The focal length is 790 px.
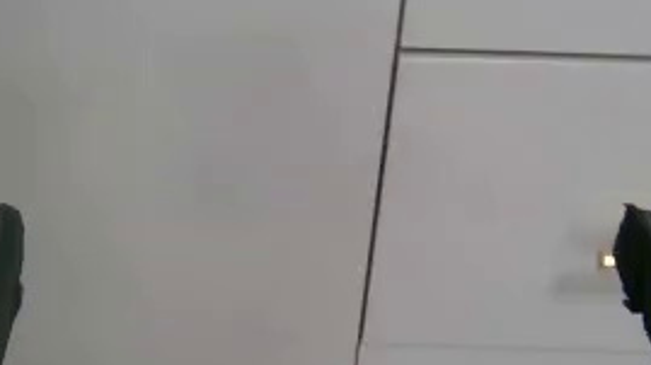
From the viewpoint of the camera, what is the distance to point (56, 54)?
1.527 ft

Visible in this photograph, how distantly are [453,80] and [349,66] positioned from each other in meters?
0.06

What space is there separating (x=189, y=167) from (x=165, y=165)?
0.02 meters

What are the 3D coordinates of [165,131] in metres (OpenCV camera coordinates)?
(-0.103, -0.032, 0.501)

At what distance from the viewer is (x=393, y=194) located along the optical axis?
1.748 ft

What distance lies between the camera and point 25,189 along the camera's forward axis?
1.726 ft

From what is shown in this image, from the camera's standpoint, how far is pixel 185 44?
462mm

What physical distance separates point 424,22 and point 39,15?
217mm

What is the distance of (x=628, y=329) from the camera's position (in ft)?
2.04

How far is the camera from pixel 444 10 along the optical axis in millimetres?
451

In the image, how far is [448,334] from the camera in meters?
0.62

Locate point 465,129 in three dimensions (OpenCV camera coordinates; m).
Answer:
(0.085, -0.032, 0.498)

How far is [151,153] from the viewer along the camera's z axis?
1.678ft

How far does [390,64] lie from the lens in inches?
18.59

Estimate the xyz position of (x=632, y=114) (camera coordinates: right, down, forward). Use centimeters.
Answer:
(18.3, -4.0, 49.4)

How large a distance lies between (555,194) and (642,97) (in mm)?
82

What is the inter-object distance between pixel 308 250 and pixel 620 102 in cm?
22.7

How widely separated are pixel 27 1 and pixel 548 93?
30.5 centimetres
